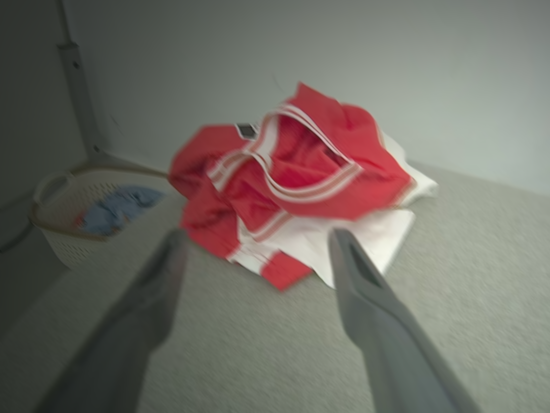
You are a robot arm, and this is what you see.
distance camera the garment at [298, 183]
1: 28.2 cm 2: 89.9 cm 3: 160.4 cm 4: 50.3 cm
1

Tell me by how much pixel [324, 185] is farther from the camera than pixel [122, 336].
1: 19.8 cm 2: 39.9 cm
1

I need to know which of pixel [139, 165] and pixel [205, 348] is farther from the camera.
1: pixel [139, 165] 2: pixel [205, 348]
1

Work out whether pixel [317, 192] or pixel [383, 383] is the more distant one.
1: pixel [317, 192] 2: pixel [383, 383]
1

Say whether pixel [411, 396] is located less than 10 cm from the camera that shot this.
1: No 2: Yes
2

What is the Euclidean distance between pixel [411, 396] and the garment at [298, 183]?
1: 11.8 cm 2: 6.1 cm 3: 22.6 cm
3

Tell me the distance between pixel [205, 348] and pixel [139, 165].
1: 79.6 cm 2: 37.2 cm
1

